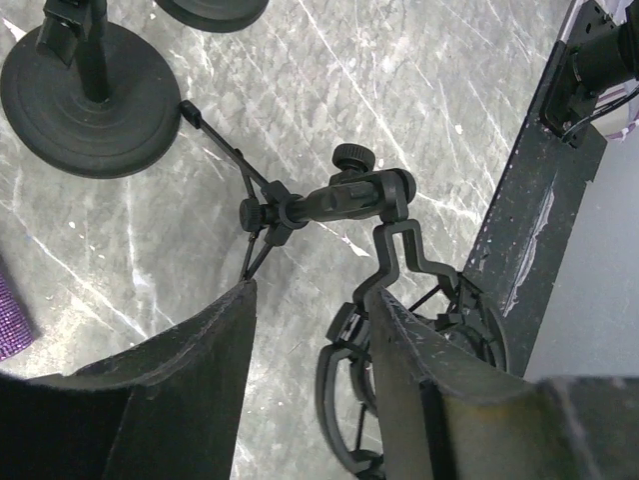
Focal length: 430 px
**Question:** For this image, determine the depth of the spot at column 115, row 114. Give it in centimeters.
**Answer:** It's roughly 30.9 cm from the lens.

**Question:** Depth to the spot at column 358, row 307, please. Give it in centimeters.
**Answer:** Roughly 17.4 cm from the viewpoint.

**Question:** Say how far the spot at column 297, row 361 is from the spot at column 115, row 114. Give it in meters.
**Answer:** About 0.236 m, straight-line.

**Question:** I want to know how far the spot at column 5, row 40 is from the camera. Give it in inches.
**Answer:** Roughly 11.9 in from the viewpoint.

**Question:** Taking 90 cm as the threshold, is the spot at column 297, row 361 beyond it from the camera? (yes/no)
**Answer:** No

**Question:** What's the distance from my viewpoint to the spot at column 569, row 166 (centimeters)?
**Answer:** Estimated at 51.0 cm.

